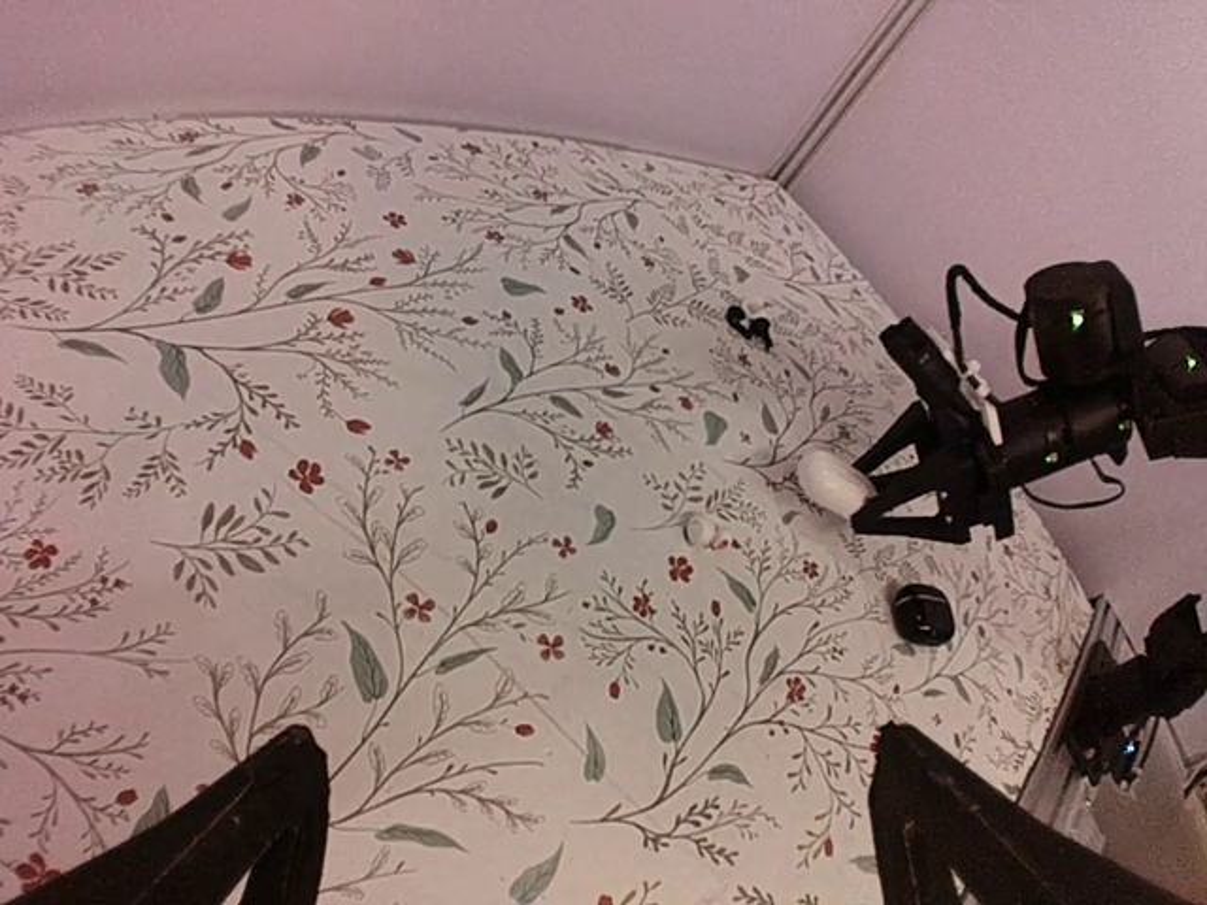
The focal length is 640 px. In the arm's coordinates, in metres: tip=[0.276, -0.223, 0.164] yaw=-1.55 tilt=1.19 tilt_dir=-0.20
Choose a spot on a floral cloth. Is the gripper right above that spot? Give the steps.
Floral cloth: pixel (374, 404)
Where the gripper would land: (398, 826)
Error right in the image ≈ -0.043 m
Error up in the image ≈ 0.194 m
Image right, in the arm's axes = (cos(yaw), sin(yaw)) = (cos(-1.55), sin(-1.55)) = (0.021, -1.000)
Image up, in the arm's axes = (-sin(yaw), cos(yaw)) = (1.000, 0.021)
Move = error right × image right + error up × image up = -0.043 × (0.021, -1.000) + 0.194 × (1.000, 0.021) = (0.193, 0.047) m
Goal = tip + move = (0.276, -0.223) + (0.193, 0.047) = (0.469, -0.176) m
Distance to move = √(0.193² + 0.047²) = 0.199 m
Lined up (within 0.02 m)? 0.199 ≥ 0.02, so no
